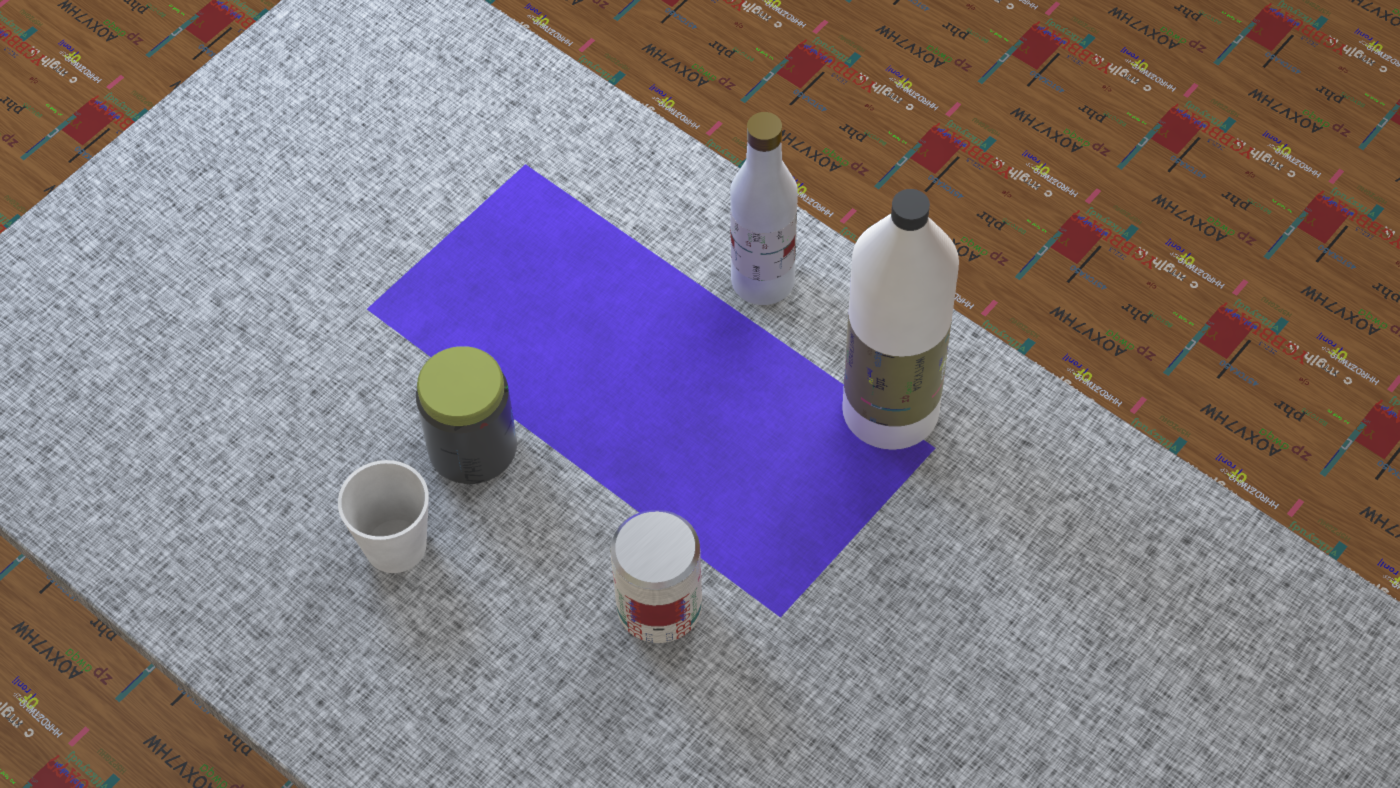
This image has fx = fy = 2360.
How much distance separates the camera from the bottle at (899, 325) (meters)? A rough figure will do. Answer in a sentence.
Looking through the camera, the bottle at (899, 325) is about 1.9 meters away.

Quick sanity check: the jar at (466, 415) more than 1 meter out from the camera?
Yep.

What's nearer the camera in this picture, point (641, 172) or point (641, 592)? Answer in a sentence.
Comparing point (641, 172) and point (641, 592), the smaller distance from the camera belongs to point (641, 592).

Please give distance of the cup at (387, 514) from point (641, 592). (in meters) A rough figure will do. Answer in a sentence.
In the real scene, the cup at (387, 514) and point (641, 592) are separated by 0.3 meters, point to point.

